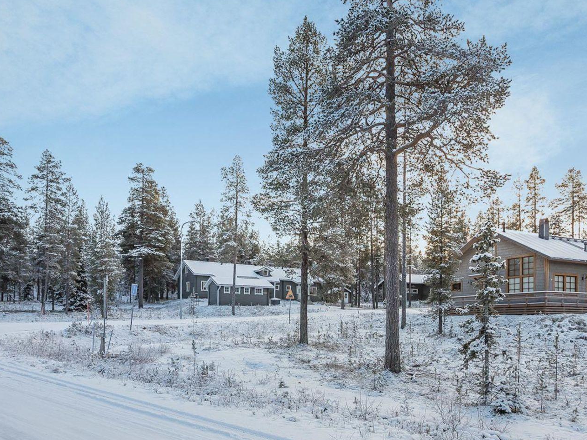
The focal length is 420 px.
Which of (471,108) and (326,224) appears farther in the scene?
(326,224)

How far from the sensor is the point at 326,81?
1744 centimetres

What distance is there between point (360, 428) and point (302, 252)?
1295 centimetres

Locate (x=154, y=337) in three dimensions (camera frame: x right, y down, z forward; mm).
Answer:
(-6914, 5934, 21169)

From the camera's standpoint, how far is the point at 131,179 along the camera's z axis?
46818 mm

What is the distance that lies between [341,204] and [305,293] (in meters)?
7.42

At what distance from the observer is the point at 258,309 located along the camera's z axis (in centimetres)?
4345

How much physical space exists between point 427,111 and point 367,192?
3496mm

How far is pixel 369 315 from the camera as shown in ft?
104

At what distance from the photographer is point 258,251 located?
70925 mm

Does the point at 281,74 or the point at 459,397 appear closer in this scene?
the point at 459,397

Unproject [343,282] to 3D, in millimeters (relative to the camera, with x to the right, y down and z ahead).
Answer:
(4924, 6050, 40200)

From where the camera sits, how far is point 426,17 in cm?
1270

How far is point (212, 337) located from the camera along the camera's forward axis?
2153 centimetres

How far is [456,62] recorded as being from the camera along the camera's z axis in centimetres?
1177

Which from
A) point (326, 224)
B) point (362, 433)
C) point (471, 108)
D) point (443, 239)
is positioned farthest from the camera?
point (443, 239)

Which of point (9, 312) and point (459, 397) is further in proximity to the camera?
point (9, 312)

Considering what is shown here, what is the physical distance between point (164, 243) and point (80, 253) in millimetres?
9019

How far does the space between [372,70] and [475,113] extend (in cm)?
382

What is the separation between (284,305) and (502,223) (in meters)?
28.0

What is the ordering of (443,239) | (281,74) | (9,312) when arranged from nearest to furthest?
1. (281,74)
2. (443,239)
3. (9,312)

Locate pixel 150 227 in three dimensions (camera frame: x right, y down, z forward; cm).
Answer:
(-1527, 93, 4654)

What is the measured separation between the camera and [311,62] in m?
19.7
